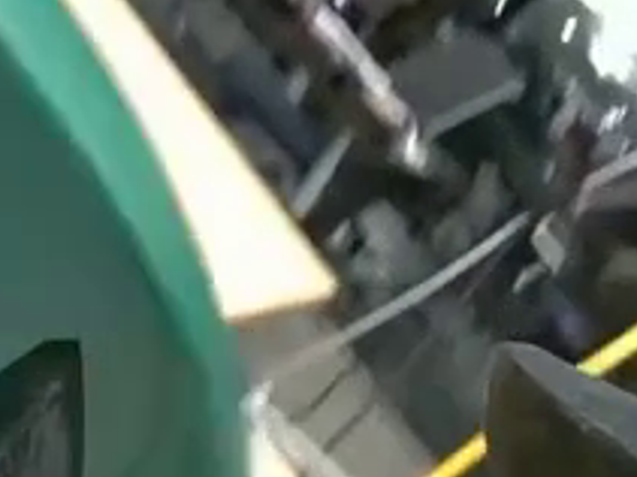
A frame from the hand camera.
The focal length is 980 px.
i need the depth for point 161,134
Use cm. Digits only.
97.4
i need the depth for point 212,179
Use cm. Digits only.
100.2
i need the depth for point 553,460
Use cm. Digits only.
9.0
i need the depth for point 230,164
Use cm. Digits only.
108.9
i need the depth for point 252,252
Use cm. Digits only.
94.1
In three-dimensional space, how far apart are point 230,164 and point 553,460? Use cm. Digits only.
101.2
